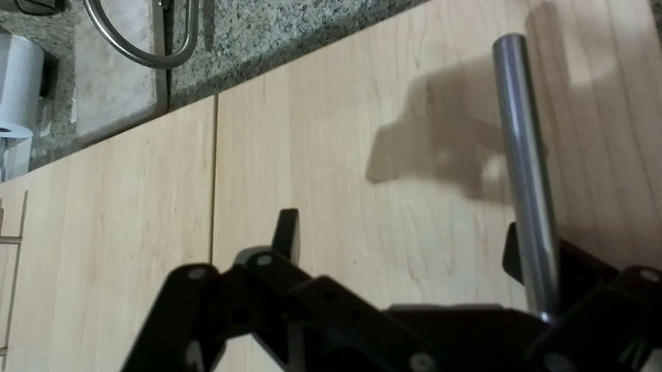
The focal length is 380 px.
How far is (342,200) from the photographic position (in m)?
0.212

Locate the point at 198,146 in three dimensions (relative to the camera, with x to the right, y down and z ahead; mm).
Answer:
(-105, -31, 294)

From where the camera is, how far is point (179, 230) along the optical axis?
29.2 cm

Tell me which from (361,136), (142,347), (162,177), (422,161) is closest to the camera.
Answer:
(142,347)

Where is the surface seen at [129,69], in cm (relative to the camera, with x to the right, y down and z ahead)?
(-50.5, -29.0, 93.8)

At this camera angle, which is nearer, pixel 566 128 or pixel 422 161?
pixel 566 128

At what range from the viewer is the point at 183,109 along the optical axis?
315mm

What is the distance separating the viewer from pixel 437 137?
188 mm

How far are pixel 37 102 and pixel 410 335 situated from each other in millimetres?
1609

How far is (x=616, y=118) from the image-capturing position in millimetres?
149

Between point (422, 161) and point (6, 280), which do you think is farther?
point (6, 280)

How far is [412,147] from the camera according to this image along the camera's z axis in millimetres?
194

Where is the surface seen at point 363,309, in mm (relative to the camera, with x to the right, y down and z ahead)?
(7, 28, 87)

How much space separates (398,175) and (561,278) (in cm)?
9.2

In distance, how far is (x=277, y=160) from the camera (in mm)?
245

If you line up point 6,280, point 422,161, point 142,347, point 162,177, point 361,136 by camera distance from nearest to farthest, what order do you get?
1. point 142,347
2. point 422,161
3. point 361,136
4. point 162,177
5. point 6,280

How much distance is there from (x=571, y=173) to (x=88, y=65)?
1.247m

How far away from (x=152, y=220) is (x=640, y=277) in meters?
0.314

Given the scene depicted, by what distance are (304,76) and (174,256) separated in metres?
0.167

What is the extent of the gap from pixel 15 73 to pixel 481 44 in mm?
1501

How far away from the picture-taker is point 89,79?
3.457ft

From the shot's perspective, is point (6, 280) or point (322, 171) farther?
point (6, 280)

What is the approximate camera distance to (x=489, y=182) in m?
0.170
